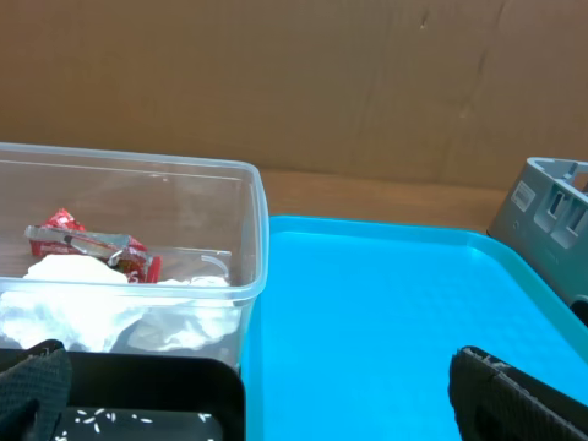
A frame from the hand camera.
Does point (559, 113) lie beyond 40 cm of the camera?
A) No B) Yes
B
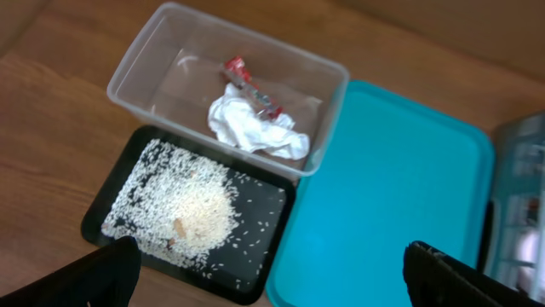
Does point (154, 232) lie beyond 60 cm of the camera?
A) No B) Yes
A
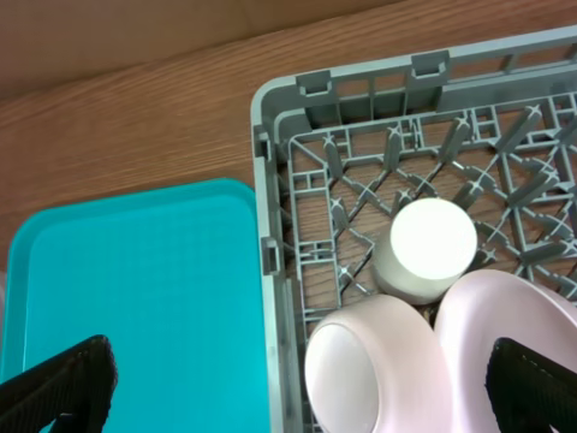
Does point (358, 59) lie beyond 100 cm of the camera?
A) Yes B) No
B
